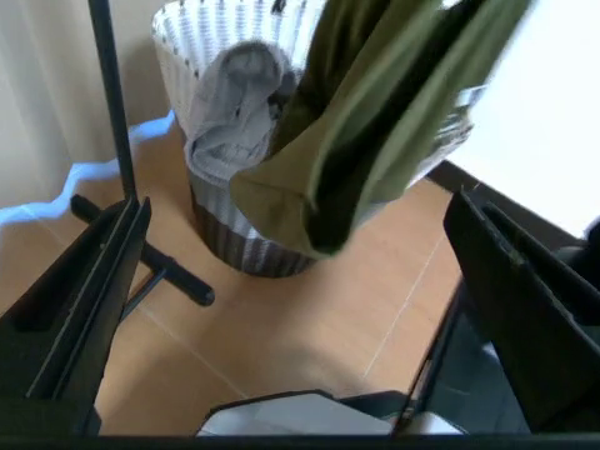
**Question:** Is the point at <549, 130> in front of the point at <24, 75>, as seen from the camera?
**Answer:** No

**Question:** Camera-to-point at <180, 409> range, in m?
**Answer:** 0.722 metres

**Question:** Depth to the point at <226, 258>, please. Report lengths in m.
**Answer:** 0.879 metres

